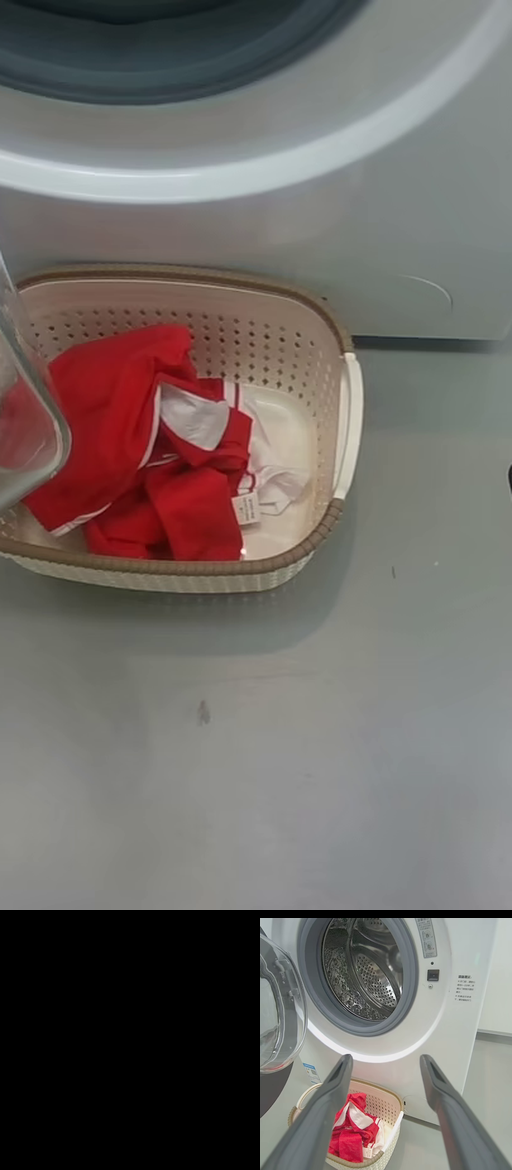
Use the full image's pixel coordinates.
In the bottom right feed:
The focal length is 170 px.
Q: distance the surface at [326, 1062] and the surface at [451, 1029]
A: 41.9 centimetres
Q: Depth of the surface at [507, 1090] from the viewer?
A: 67.5 centimetres
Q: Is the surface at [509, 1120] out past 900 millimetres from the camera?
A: no
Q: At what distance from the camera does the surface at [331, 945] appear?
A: 45.4 centimetres
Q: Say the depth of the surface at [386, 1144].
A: 36.8 centimetres
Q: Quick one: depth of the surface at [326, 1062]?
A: 58.8 centimetres
